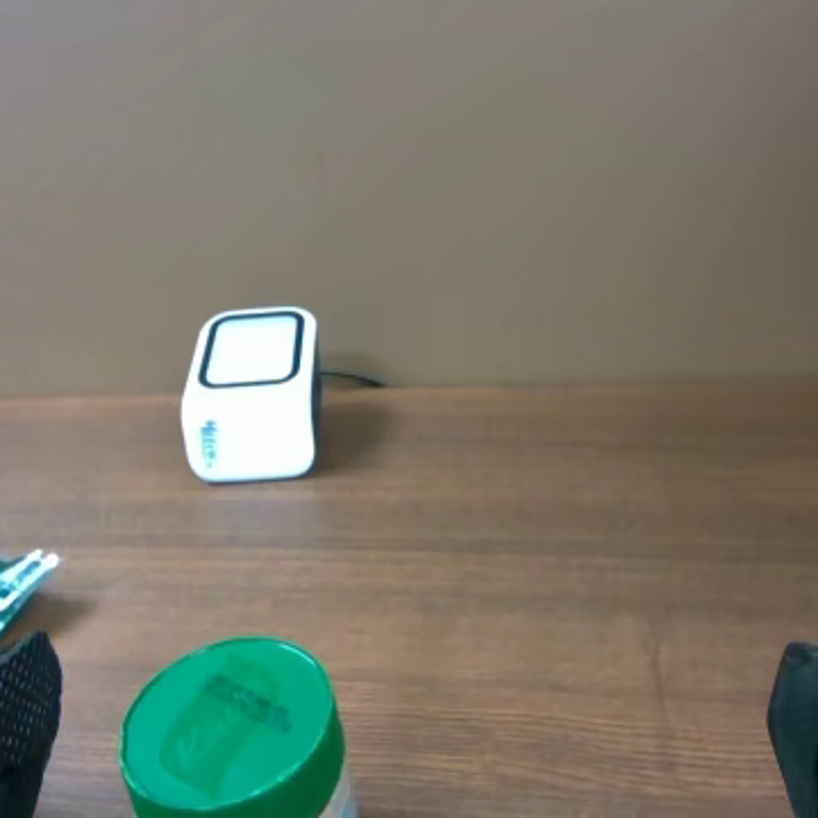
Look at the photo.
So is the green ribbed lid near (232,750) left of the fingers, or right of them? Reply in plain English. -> Relative to the end effector, the green ribbed lid near (232,750) falls on the left.
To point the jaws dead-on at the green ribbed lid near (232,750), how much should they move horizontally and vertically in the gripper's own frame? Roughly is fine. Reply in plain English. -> Aligning the claw with the green ribbed lid near (232,750) in the end effector's frame takes 2 in left and 4 in down.
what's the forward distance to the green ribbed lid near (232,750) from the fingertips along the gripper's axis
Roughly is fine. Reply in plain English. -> Moving straight along its axis, the tool tip reaches the level of the green ribbed lid near (232,750) after 3 in.
